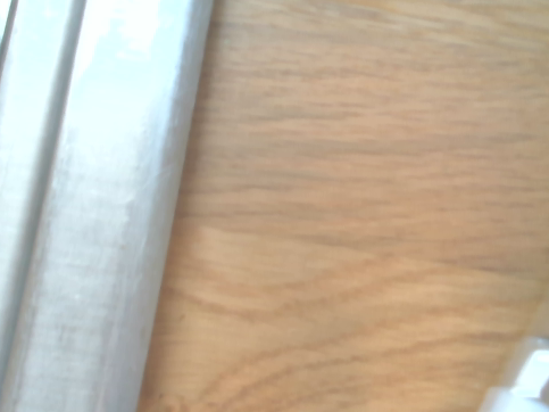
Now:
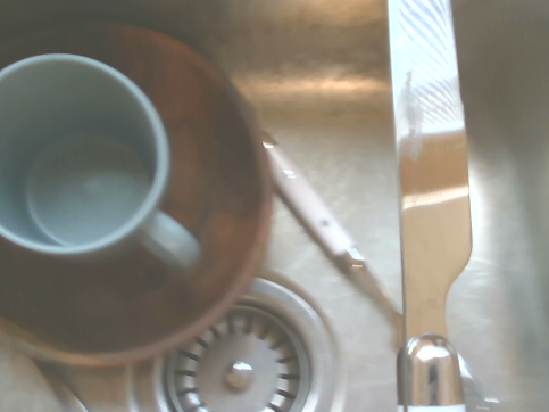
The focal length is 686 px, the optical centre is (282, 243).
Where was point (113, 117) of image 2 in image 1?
out of view
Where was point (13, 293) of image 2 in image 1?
out of view
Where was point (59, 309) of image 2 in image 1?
out of view
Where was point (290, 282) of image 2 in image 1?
out of view
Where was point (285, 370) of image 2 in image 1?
out of view
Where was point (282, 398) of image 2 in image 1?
out of view
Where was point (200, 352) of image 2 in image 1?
out of view
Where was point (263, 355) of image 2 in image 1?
out of view
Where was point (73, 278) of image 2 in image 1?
out of view
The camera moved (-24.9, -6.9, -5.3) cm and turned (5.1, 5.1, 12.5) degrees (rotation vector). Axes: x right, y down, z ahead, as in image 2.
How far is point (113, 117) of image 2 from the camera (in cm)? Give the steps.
Match in image 1: out of view, so can't triangulate
Depth by eye ≈ 34.8 cm
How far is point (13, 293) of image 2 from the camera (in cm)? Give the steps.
Match in image 1: out of view, so can't triangulate
Depth by eye ≈ 35.7 cm
